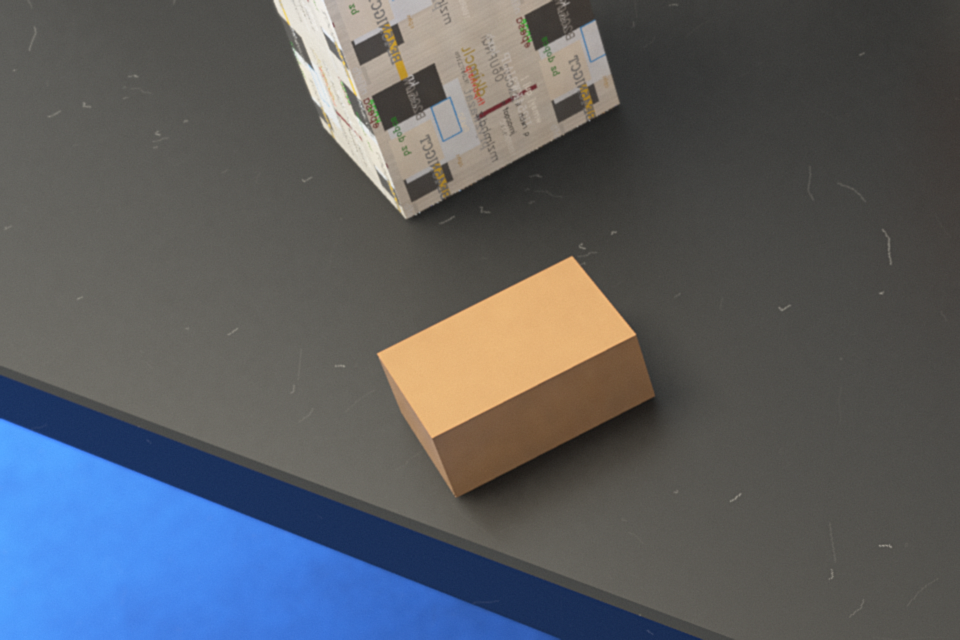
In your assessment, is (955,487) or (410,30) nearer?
(955,487)

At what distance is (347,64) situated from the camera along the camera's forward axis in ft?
2.291

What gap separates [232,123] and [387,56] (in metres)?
0.118

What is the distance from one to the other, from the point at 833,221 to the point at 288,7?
0.186m

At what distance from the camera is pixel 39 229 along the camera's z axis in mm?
790

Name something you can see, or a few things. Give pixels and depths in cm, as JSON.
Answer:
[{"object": "block", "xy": [516, 375], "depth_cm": 63.4}]

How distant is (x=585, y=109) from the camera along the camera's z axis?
74.7 centimetres

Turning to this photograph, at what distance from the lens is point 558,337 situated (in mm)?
641

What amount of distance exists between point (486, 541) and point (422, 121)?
15.6 centimetres

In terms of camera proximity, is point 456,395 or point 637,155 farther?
point 637,155

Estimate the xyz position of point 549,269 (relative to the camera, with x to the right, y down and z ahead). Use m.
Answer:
(0.020, -0.014, 0.663)

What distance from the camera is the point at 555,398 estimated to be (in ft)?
2.079

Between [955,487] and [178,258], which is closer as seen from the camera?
[955,487]

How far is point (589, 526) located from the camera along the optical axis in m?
0.617

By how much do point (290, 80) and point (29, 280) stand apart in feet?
0.386

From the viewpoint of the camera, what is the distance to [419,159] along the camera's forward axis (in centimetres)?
72.8

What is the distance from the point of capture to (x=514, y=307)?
65.5 centimetres

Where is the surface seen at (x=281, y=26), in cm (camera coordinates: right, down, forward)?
(-7.2, -10.6, 84.4)
